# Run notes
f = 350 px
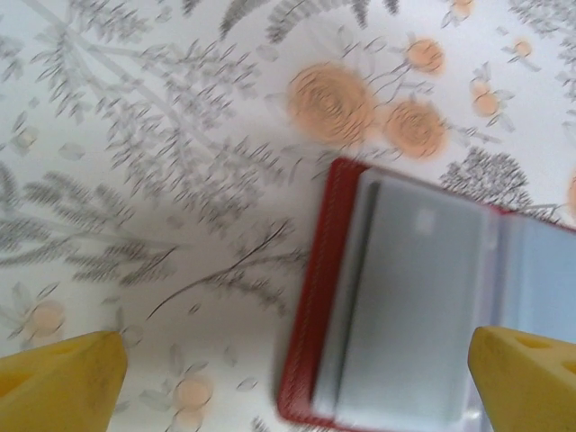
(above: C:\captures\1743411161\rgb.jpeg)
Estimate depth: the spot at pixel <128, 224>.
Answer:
132 mm.
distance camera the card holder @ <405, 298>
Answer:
146 mm.
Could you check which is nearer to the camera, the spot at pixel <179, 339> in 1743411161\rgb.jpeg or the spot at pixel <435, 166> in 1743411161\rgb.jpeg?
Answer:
The spot at pixel <179, 339> in 1743411161\rgb.jpeg.
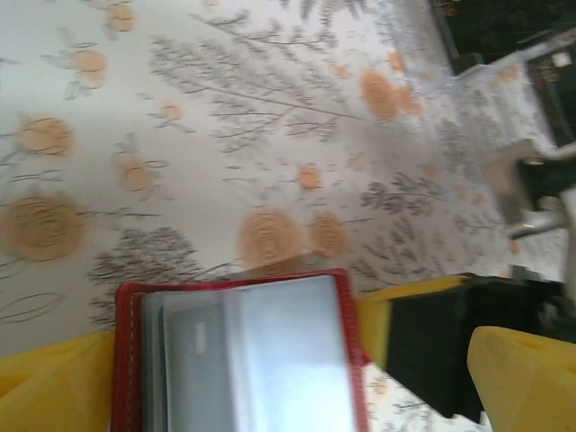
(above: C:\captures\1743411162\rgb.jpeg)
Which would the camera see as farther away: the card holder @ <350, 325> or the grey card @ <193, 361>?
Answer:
The card holder.
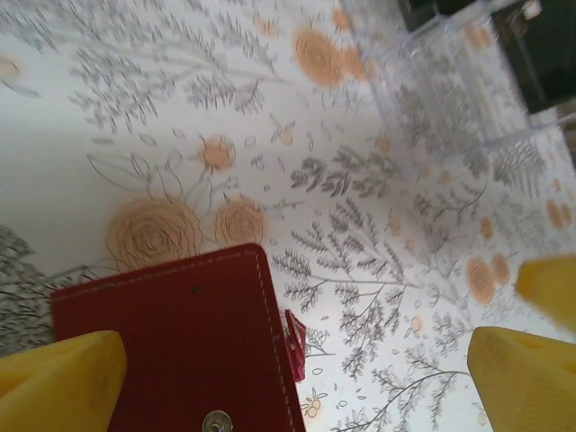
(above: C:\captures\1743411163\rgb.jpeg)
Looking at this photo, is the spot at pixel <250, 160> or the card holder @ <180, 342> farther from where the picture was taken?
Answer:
The spot at pixel <250, 160>.
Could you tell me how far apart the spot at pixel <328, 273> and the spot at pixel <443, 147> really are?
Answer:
184 mm.
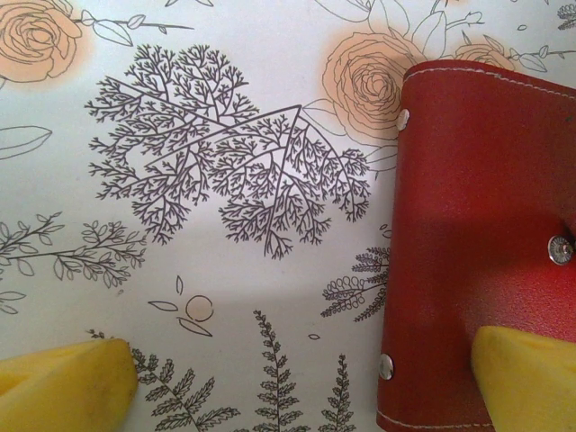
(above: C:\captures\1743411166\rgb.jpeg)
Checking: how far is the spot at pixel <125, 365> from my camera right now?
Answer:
91 mm.
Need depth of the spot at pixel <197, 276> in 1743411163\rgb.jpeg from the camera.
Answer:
119 mm.
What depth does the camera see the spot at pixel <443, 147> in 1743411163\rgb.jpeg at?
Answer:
312 mm.
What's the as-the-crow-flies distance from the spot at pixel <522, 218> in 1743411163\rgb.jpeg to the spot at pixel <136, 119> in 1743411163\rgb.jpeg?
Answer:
382 mm.
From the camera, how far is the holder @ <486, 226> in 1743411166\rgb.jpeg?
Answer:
98 mm.
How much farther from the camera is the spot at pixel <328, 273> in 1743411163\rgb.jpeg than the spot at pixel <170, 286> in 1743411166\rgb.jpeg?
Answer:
106 mm.
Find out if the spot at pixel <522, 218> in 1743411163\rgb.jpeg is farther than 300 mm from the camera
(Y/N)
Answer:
Y.
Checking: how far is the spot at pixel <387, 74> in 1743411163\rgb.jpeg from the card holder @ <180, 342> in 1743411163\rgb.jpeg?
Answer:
265 mm.
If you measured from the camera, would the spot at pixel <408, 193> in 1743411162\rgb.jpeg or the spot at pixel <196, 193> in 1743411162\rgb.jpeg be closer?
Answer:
The spot at pixel <196, 193> in 1743411162\rgb.jpeg.
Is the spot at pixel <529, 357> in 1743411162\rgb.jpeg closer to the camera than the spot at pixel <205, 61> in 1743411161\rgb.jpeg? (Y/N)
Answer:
Y.
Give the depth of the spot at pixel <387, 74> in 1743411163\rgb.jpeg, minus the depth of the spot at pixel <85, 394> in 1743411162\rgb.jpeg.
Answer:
213 mm.
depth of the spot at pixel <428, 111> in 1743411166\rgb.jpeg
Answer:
99 mm.
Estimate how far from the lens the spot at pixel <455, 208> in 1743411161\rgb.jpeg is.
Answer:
159 mm.
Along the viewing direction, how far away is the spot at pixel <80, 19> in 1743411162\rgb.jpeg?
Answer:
168 mm.
